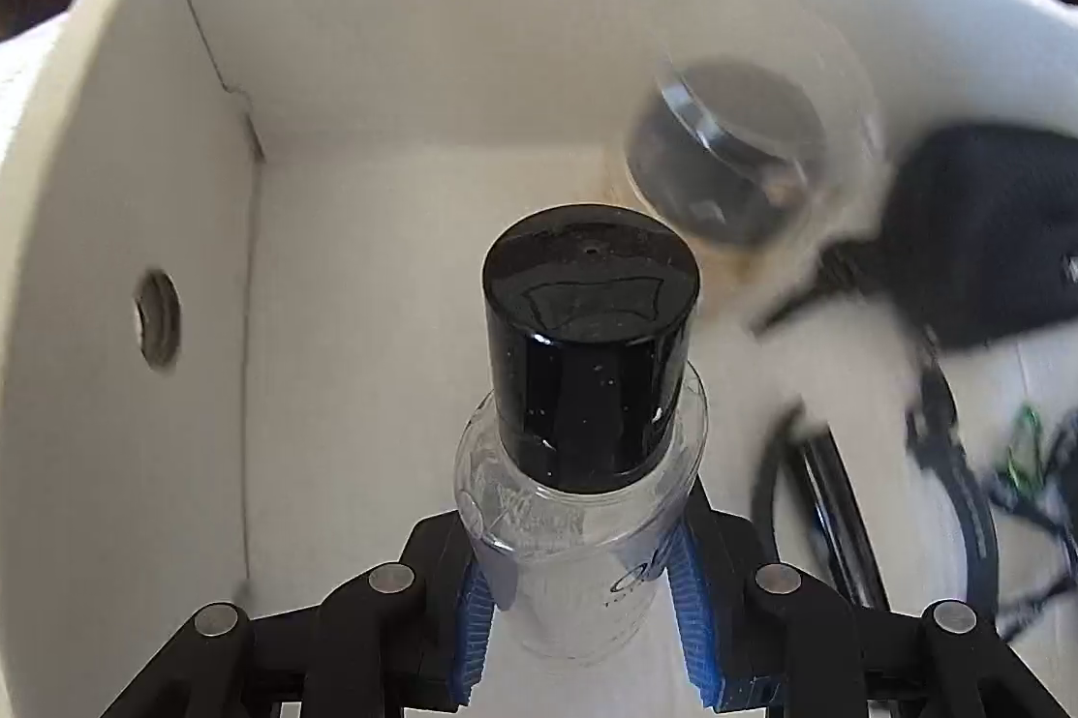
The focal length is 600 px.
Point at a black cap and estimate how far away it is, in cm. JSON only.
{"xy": [592, 291], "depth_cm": 6.6}
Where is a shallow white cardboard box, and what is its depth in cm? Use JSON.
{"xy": [301, 95], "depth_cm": 16.3}
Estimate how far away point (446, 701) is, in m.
0.07
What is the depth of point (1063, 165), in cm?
17.3
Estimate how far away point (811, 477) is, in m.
0.17
